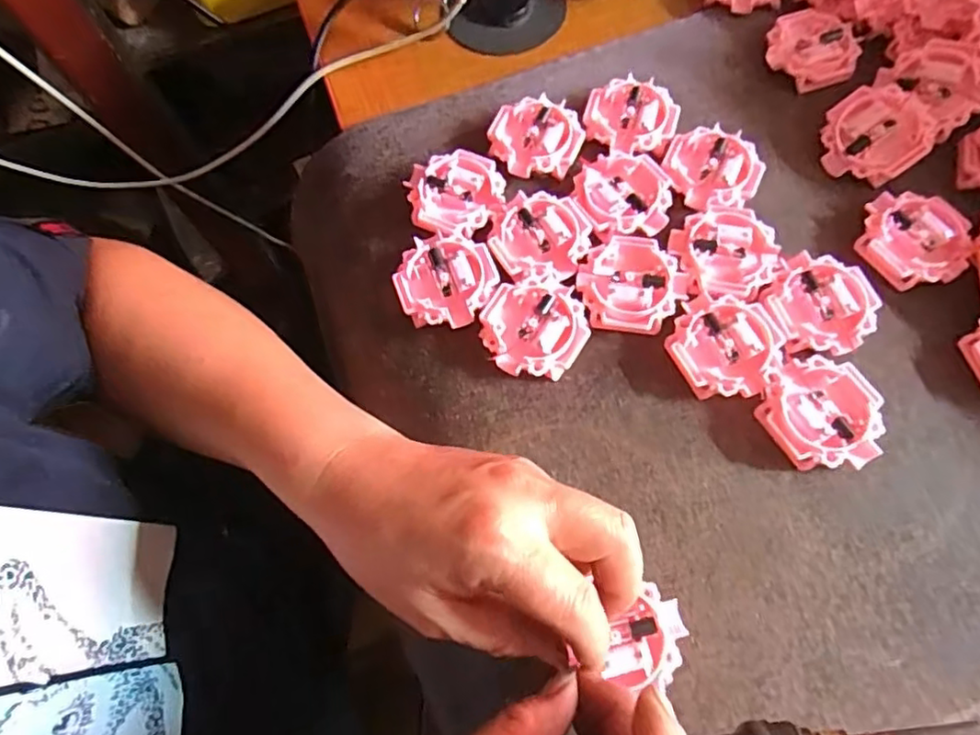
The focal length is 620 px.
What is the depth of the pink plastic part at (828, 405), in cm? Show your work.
Edges: (754, 413), (882, 413)
Actual size ≈ 6.2 cm
Size in the image = 882 - 754 = 128 px
Depth = focal length · actual size / size in the image = 620 · 6.2 / 128 = 30.0 cm
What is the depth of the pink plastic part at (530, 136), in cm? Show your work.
Edges: (486, 136), (585, 136)
Actual size ≈ 5.8 cm
Size in the image = 585 - 486 = 99 px
Depth = focal length · actual size / size in the image = 620 · 5.8 / 99 = 36.3 cm
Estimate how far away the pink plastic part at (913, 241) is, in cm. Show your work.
Edges: (855, 241), (972, 241)
Actual size ≈ 6.2 cm
Size in the image = 972 - 855 = 117 px
Depth = focal length · actual size / size in the image = 620 · 6.2 / 117 = 32.9 cm
